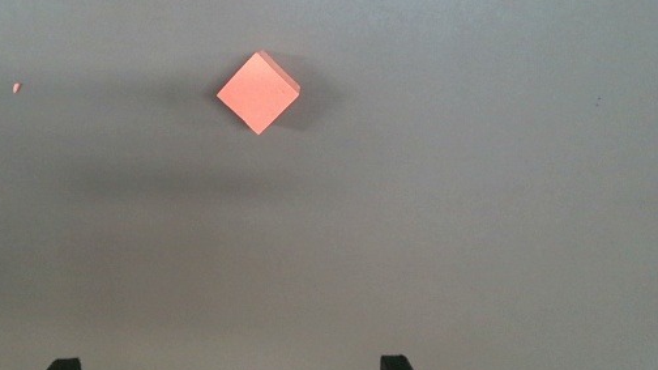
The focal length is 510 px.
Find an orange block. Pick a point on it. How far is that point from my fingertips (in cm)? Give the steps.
Where the fingertips would meet: at (232, 364), depth ≈ 16.4 cm
Orange block: at (260, 89), depth ≈ 50.6 cm
Forward = object depth − fingertip depth = 50.6 − 16.4 = 34.2 cm
Right of the fingertips ≈ 0.6 cm
Down from the fingertips ≈ -15.0 cm
Straight-line distance = √(forward² + right² + down²) = √(34.2² + 0.6² + (-15.0)²) = 37.3 cm
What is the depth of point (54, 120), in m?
0.60
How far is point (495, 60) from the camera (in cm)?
53.7
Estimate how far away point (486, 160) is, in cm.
57.0
